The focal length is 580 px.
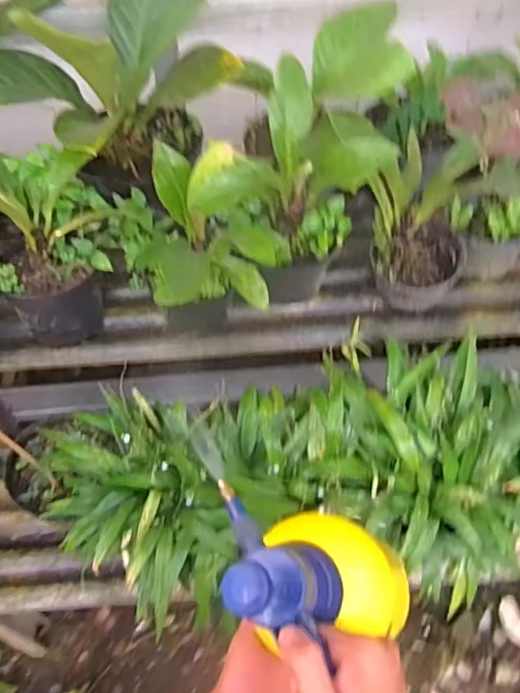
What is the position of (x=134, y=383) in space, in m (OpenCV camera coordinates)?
(-0.235, 0.069, 1.076)

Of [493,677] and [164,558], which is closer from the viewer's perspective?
[164,558]

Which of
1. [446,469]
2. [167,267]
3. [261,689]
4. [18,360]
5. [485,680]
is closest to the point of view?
[261,689]

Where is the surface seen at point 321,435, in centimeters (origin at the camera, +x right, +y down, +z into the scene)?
(10.2, 14.8, 97.4)

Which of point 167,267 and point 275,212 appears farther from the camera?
point 275,212

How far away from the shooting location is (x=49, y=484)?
43.22 inches

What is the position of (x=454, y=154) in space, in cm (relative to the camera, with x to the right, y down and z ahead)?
(31.0, -30.8, 94.9)

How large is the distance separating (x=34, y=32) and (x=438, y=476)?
0.947 meters

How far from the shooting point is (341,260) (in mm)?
1267

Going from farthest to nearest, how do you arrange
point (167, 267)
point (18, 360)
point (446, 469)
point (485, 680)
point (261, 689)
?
1. point (485, 680)
2. point (18, 360)
3. point (446, 469)
4. point (167, 267)
5. point (261, 689)

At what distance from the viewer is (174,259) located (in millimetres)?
857

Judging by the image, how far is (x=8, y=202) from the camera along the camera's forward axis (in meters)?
0.949

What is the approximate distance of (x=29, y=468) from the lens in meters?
1.120

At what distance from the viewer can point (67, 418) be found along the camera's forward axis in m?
1.172

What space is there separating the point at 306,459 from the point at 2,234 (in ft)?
2.766

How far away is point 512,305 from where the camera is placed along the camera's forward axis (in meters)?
1.125

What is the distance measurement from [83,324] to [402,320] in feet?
1.968

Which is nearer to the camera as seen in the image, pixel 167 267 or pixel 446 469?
pixel 167 267

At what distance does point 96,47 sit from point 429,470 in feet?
2.851

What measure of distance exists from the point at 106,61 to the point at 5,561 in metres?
0.977

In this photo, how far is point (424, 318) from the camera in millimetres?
1104

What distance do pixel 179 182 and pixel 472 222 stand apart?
0.563m

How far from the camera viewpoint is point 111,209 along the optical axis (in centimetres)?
99.7
